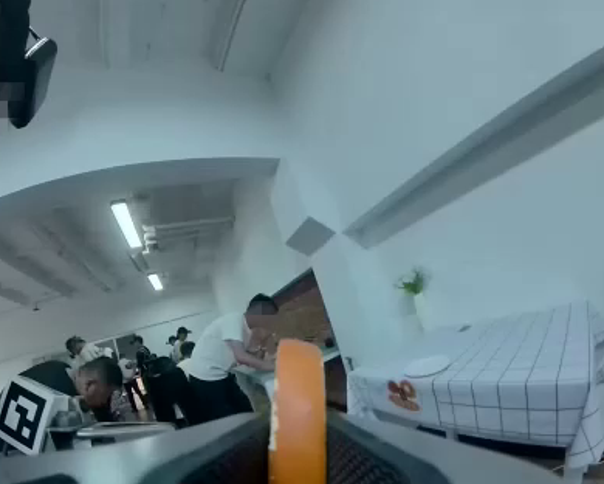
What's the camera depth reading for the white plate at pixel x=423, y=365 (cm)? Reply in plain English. Approximately 64.7 cm.
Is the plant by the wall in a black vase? No, the plant by the wall is in a white vase.
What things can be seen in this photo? There are several people, a table with a checked cloth, a white plate, a brownish-orange item, a green plant in a vase, ceiling lights, a black-and-white marker and an orange gripper part.
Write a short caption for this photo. A wide-angle gripper view of a white room with a cloth-covered table on the right and people busy on the left.
